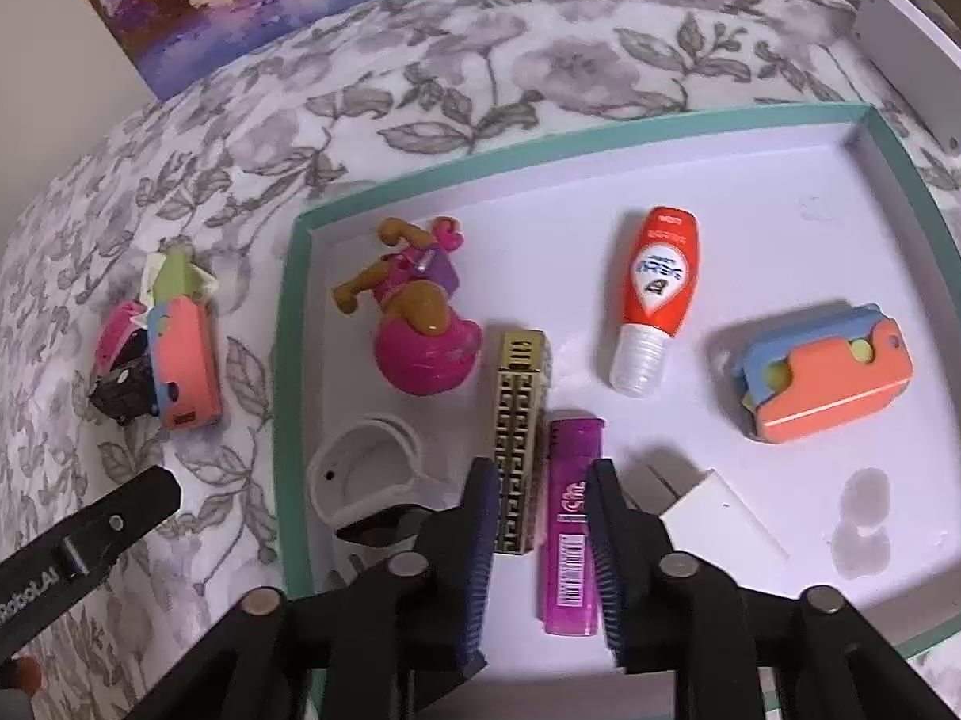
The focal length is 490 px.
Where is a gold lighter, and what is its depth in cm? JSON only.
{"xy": [519, 435], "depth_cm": 16.6}
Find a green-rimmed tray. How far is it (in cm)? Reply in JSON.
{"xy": [289, 381], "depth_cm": 19.2}
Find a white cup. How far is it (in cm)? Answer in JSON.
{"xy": [368, 475], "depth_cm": 19.2}
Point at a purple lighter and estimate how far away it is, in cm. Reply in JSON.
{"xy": [572, 546], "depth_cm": 15.9}
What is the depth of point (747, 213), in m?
0.200
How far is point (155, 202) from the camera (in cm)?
30.3
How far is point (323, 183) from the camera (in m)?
0.253
